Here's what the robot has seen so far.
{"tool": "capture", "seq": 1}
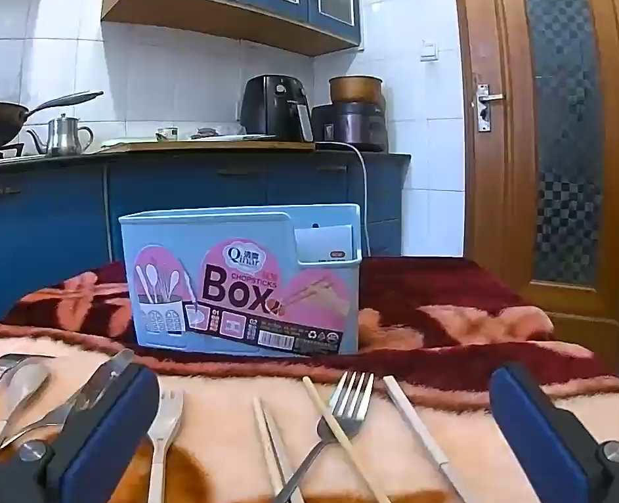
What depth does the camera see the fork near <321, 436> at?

196 mm.

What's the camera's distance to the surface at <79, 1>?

1034 mm.

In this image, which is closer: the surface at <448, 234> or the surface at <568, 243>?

The surface at <568, 243>.

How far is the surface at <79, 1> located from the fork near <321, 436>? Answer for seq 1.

1515 mm.

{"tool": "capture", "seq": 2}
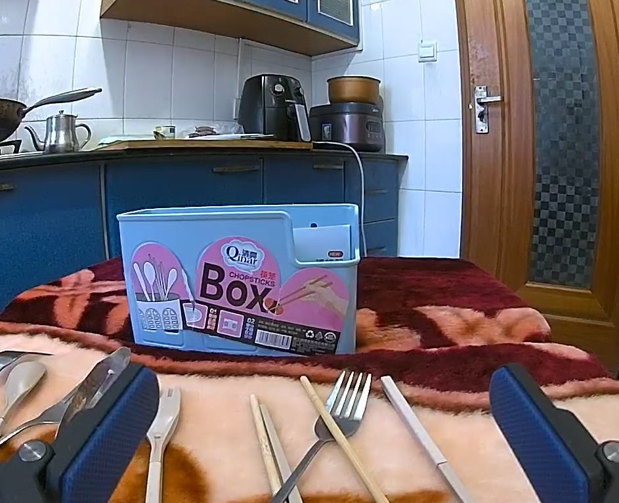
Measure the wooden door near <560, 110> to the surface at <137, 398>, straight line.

1519 mm.

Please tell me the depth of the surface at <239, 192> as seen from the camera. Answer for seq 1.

1069 mm.

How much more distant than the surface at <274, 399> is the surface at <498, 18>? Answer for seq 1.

969 mm.

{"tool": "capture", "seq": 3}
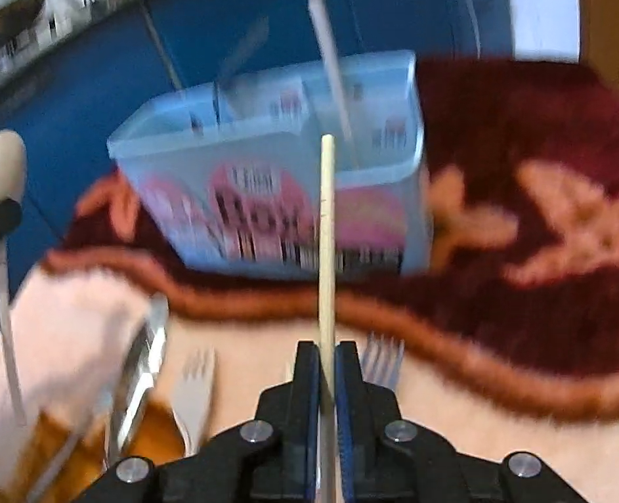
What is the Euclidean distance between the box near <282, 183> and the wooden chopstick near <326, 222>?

73 mm.

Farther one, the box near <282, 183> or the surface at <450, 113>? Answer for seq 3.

The surface at <450, 113>.

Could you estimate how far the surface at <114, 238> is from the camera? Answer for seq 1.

821 mm.

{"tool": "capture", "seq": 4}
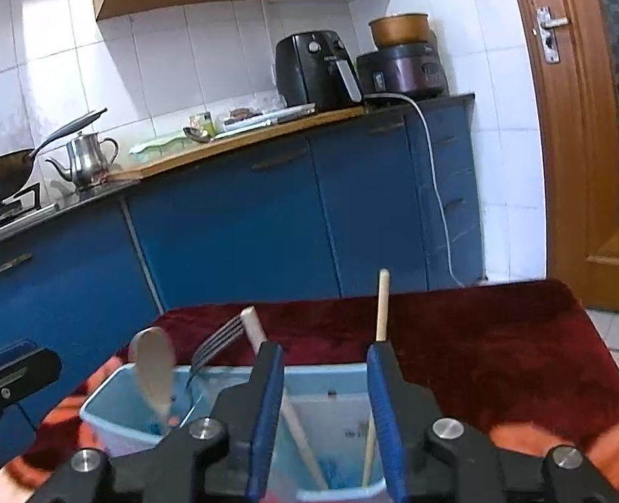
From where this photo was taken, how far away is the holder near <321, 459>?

239 mm.

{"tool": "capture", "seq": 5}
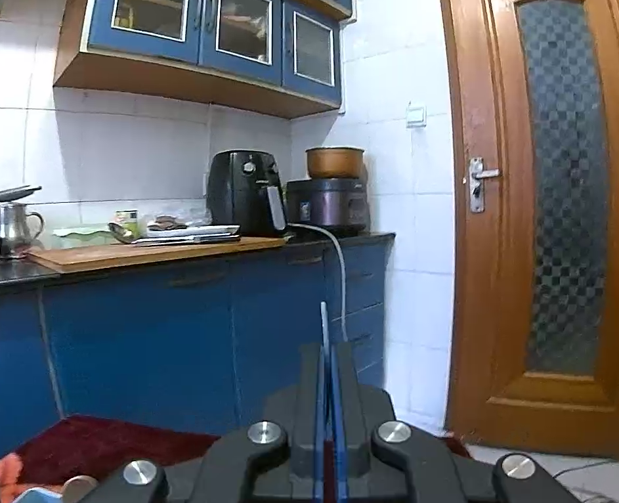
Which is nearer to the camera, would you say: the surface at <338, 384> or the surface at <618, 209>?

The surface at <338, 384>.

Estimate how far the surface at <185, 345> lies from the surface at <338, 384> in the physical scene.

869 mm.

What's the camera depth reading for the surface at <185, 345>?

900 mm.

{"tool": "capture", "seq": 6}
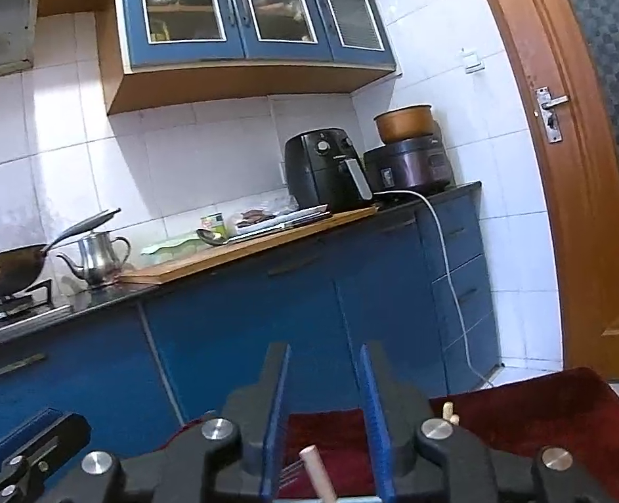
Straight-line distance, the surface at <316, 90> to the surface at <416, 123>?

473 mm.

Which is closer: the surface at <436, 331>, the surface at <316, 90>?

The surface at <436, 331>.

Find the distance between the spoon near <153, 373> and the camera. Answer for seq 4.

227 mm.

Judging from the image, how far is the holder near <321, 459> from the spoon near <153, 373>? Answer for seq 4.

120 mm.

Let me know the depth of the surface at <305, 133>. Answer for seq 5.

1796 mm.

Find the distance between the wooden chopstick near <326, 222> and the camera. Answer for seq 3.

140 mm.

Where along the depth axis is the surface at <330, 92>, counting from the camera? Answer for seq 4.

1194 mm.

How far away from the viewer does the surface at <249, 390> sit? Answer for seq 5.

1060 mm.

